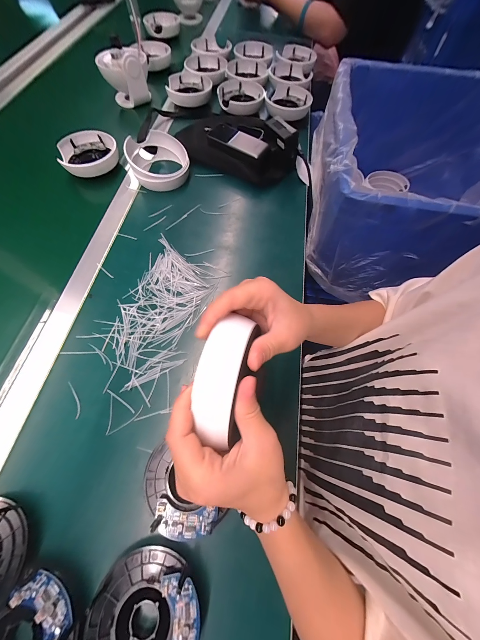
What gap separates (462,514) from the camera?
13.9 cm

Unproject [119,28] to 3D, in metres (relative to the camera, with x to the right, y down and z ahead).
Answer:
(-0.485, -1.171, 0.902)

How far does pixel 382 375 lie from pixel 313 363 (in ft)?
0.45

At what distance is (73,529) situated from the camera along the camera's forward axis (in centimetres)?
24.1

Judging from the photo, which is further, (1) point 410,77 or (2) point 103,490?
(1) point 410,77

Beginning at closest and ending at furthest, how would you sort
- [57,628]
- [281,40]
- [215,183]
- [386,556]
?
[386,556]
[57,628]
[215,183]
[281,40]

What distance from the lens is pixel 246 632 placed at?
22.4 cm

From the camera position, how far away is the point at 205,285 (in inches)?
14.72

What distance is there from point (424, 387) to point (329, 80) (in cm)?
148.8

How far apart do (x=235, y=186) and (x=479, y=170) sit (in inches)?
26.61

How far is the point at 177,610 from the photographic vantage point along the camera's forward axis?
0.671 ft

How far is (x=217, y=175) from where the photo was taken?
48.9 centimetres

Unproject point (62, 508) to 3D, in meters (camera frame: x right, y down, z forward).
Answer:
(-0.197, 0.210, 0.249)

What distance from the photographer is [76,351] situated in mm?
323

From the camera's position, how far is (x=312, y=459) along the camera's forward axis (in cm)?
33.3

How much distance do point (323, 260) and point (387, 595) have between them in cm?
43.4

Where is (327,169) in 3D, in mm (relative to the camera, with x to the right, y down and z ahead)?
(136, -234, 349)

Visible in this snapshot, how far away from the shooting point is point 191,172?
0.49m

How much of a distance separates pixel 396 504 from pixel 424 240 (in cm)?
37.0

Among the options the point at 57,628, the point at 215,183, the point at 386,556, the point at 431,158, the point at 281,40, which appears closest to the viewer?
the point at 386,556

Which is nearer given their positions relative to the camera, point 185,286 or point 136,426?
point 136,426

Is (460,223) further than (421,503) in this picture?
Yes

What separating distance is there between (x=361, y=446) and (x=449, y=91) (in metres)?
0.79
